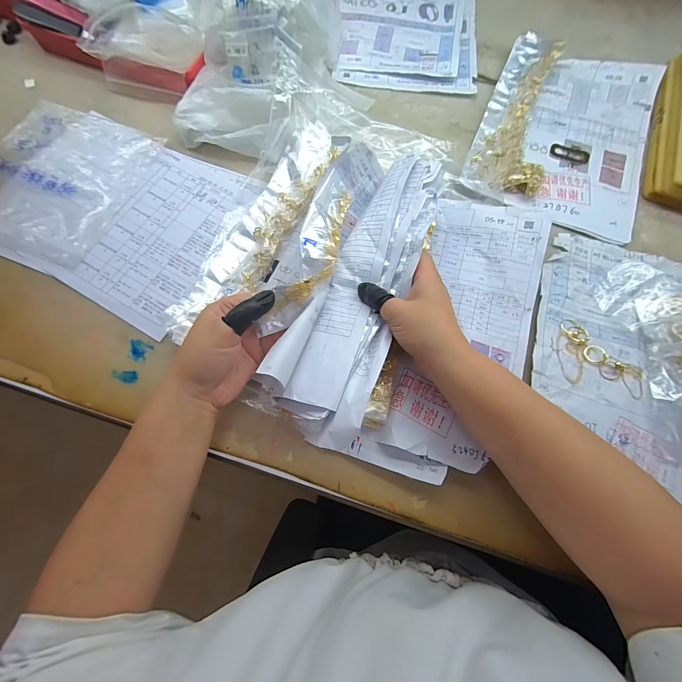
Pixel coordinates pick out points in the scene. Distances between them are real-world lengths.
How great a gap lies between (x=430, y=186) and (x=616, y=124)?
0.345 meters

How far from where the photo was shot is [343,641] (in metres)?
0.199

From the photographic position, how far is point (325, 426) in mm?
245

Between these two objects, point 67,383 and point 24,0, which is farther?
point 24,0

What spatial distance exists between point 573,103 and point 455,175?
0.780 feet

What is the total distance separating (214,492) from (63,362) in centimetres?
82.4

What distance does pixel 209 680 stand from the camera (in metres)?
0.176

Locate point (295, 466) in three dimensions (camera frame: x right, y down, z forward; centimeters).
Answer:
(-4.3, 11.9, 28.7)

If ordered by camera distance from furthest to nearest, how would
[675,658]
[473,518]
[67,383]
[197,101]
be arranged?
[197,101], [67,383], [473,518], [675,658]

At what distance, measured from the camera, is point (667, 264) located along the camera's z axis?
1.160 ft

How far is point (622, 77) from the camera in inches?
17.26

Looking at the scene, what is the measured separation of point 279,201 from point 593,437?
0.374 metres

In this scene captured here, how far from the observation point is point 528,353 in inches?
12.20

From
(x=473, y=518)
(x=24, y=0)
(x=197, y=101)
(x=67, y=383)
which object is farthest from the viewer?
(x=24, y=0)

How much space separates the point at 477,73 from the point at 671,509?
0.558m

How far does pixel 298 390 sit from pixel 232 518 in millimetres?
956

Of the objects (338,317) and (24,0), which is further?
(24,0)

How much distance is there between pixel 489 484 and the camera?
280 mm

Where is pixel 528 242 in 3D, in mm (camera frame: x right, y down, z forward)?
(209, -109, 337)

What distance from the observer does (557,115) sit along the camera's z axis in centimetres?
42.7

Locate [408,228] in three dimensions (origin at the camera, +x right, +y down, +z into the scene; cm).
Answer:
(6.6, -10.9, 29.3)

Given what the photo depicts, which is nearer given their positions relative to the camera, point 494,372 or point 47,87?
point 494,372

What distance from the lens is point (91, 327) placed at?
12.75 inches
